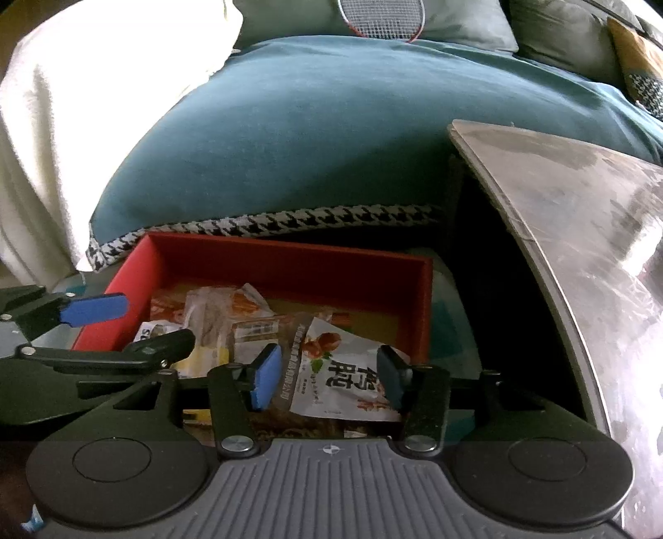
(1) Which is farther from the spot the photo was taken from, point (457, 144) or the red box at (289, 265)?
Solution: the red box at (289, 265)
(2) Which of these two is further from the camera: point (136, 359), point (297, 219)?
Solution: point (297, 219)
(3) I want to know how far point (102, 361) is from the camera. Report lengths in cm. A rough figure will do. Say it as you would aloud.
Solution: ten centimetres
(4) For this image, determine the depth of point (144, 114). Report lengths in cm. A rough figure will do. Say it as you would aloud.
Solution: twenty-nine centimetres
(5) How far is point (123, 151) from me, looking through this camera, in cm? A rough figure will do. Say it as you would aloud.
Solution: twenty-seven centimetres
